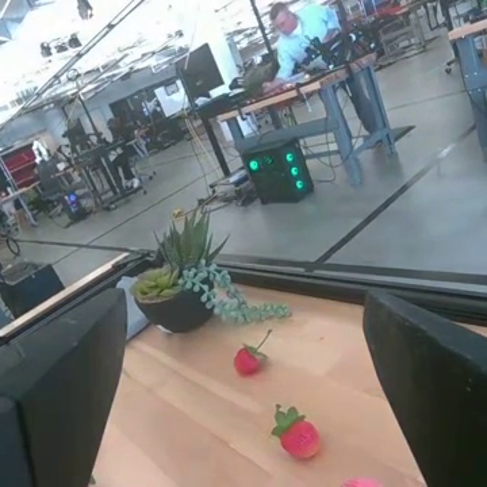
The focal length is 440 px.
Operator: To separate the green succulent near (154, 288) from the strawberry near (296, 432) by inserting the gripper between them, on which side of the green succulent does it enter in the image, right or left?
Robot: Right.
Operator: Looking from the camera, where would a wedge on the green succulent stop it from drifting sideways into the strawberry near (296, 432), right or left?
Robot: Right.
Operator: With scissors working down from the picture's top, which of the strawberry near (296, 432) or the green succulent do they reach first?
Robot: The green succulent.
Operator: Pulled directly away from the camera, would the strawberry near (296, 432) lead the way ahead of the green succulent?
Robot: No.
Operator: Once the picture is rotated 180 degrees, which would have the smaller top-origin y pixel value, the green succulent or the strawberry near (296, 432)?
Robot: The strawberry.
